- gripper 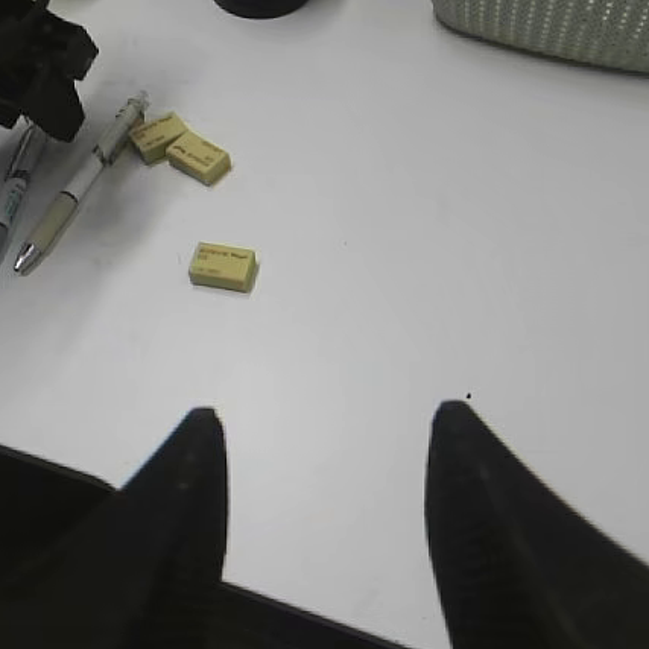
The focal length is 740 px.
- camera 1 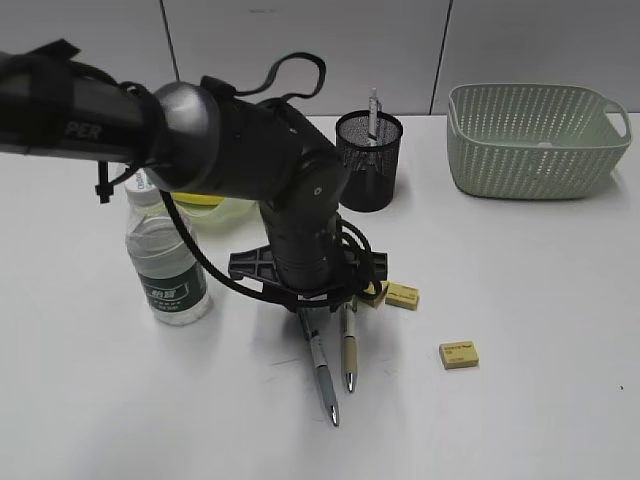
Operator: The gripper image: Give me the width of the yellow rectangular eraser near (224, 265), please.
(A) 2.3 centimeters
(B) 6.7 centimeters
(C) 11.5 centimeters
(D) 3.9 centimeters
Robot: (A)
